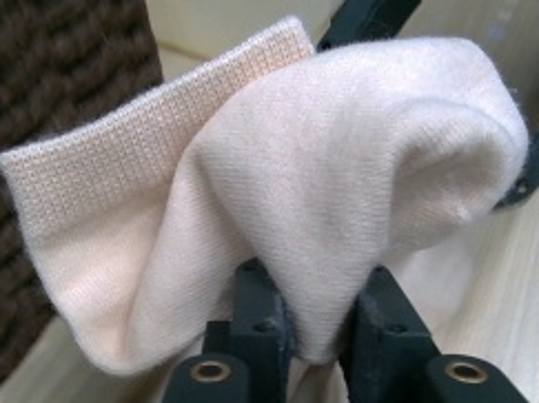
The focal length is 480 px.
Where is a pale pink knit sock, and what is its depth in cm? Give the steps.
Position in the image: (285, 189)
Edge pixels: (215, 60), (341, 324)
Span in pixels = √((341 - 215)² + (324 - 60)²) = 293 px
Real span ≈ 5.4 cm
Depth = focal length × real span / span in pixels = 480 × 5.4 / 293 = 8.8 cm
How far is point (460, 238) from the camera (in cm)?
18.8
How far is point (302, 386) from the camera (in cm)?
15.9
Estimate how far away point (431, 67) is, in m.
0.084
